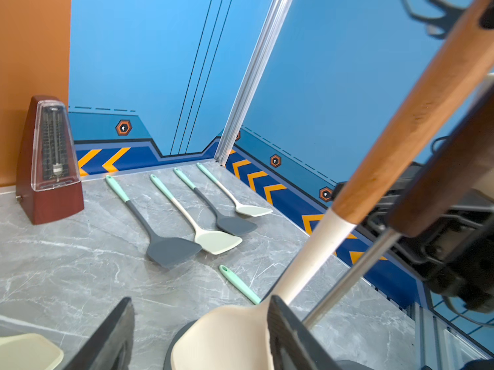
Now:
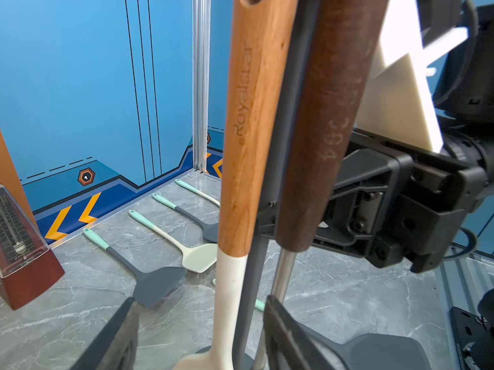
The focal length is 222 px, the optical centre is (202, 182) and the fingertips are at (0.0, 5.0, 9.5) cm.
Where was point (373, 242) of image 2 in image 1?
[441, 270]
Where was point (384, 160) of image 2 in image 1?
[488, 203]
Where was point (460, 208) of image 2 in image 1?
out of view
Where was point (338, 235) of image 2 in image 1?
[411, 252]
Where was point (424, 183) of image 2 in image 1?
out of view
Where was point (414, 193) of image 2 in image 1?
out of view
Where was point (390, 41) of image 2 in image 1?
out of view
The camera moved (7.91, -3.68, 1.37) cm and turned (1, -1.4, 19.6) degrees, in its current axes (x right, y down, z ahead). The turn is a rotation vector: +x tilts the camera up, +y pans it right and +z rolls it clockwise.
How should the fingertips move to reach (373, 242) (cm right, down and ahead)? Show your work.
Same point in image 1: (441, 270)
Lens distortion: small
Corrected for the turn = (441, 270) rotated by (-1, 1.4, -19.6) degrees = (471, 188)
Parallax in x = 471 - 373 = 98 px
Pixels from centre = 471 - 202 = 269 px
Depth = (focal length * move right - pixels from centre * move ahead) / parallax = (222 * 7.91 - 269 * 1.37) / 98 = (1756.02 - 368.53) / 98 = 1387.49 / 98 = 14.2 cm
Right of the camera ≈ 11.0 cm
Down from the camera ≈ 3.6 cm
Offset = (right, down, depth) - fingertips = (11.0, 3.6, 14.2) - (0.0, 5.0, 9.5) = (11.0, -1.4, 4.7) cm
Between the fingers? no
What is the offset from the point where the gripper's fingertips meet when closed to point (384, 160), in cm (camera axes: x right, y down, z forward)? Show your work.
Same point in image 1: (488, 203)
Lens distortion: small
Corrected for the turn = (488, 203) rotated by (-1, 1.4, -19.6) degrees = (493, 106)
Parallax in x = 493 - 384 = 109 px
Pixels from centre = 493 - 202 = 291 px
Depth = (focal length * move right - pixels from centre * move ahead) / parallax = (222 * 7.91 - 291 * 1.37) / 109 = (1756.02 - 398.67) / 109 = 1357.35 / 109 = 12.5 cm
Right of the camera = (x - centre x) * depth / focal length = (384 - 202) * 12.5 / 222 = 10.2 cm
Down from the camera = (y - centre y) * depth / focal length = (160 - 182) * 12.5 / 222 = -1.2 cm
Offset = (right, down, depth) - fingertips = (10.2, -1.2, 12.5) - (0.0, 5.0, 9.5) = (10.2, -6.2, 3.0) cm
Between the fingers? no
